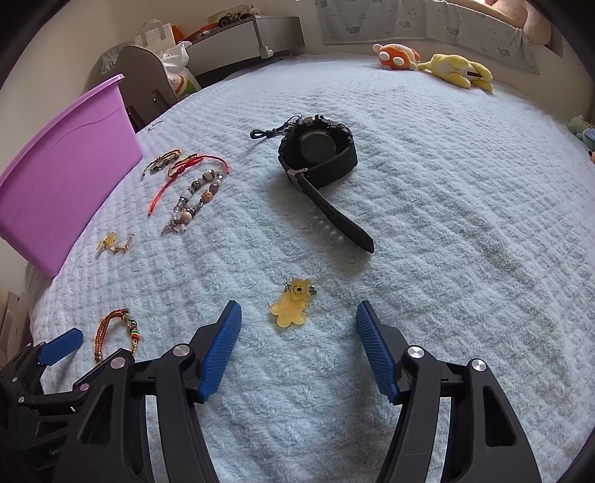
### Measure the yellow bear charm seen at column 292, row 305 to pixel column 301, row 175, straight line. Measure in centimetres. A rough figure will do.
10 cm

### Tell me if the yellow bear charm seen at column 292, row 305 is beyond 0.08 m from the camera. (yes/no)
yes

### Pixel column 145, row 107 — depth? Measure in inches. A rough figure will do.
28 in

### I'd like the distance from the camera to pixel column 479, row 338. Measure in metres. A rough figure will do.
0.09 m

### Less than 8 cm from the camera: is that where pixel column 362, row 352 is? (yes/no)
no

